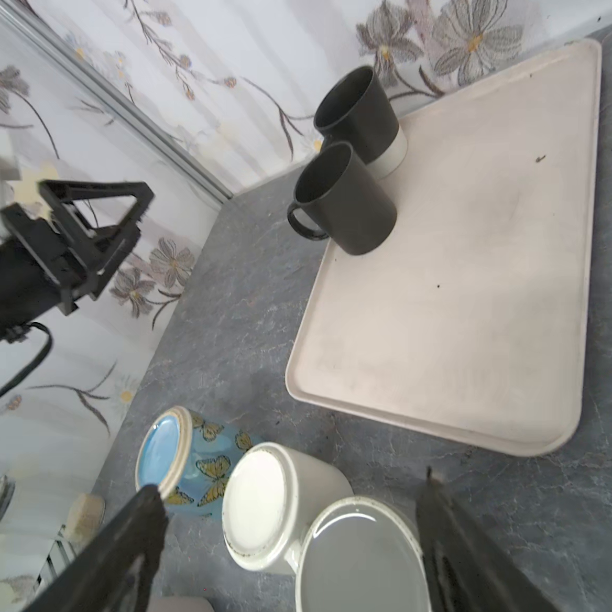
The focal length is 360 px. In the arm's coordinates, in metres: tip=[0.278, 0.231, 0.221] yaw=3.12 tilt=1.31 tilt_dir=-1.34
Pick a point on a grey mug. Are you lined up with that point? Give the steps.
Grey mug: at (362, 571)
Going straight down, the gripper lands at: (528, 579)
Error right in the image: about -0.042 m
Error up in the image: about -0.002 m
Image right, in the arm's axes = (cos(yaw), sin(yaw)) = (cos(3.12), sin(3.12)) = (-1.000, 0.022)
Image up, in the arm's axes = (-sin(yaw), cos(yaw)) = (-0.022, -1.000)
Move = error right * image right + error up * image up = -0.042 * (-1.000, 0.022) + (-0.002) * (-0.022, -1.000) = (0.042, 0.001) m
New position = tip + move = (0.278, 0.231) + (0.042, 0.001) = (0.320, 0.232) m
Distance to move = sqrt(0.042^2 + 0.001^2) = 0.042 m
Lined up (within 0.02 m)? 0.042 >= 0.02, so no
